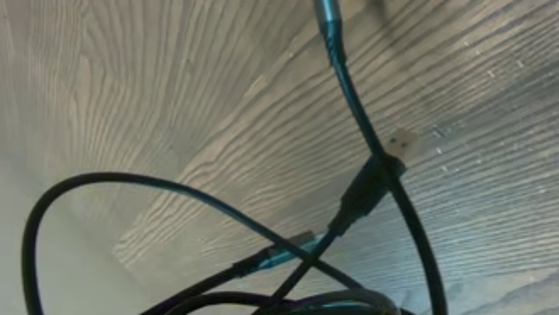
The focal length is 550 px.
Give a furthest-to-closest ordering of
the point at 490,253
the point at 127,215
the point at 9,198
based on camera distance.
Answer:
1. the point at 9,198
2. the point at 127,215
3. the point at 490,253

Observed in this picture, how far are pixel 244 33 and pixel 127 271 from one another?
653 mm

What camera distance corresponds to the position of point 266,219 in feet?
1.380

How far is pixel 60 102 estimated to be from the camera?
0.559m

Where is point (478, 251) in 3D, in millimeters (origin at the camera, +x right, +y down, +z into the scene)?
(105, 50, 285)

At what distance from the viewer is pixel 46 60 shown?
1.667ft

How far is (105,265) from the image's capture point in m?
0.856

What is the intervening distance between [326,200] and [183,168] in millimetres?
156

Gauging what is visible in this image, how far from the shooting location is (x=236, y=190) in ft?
1.388

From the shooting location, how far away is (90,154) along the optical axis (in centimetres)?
60.1

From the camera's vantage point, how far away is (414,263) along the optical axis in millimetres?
330

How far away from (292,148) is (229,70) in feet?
0.194

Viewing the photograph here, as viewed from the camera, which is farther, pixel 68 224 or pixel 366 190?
pixel 68 224

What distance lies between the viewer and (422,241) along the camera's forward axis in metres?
0.290

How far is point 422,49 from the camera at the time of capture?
0.229m

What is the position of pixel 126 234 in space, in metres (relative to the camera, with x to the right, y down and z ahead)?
(-0.201, 0.102, 0.722)

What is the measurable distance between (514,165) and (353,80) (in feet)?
0.273

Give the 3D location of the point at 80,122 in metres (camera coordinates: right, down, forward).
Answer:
(-0.198, -0.034, 0.555)

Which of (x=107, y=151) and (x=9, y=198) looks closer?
(x=107, y=151)

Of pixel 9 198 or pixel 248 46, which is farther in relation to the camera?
pixel 9 198

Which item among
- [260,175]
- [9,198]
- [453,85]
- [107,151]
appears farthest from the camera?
[9,198]

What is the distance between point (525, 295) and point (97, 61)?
34.8 cm

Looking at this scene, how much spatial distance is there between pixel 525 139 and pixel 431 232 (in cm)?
9.3
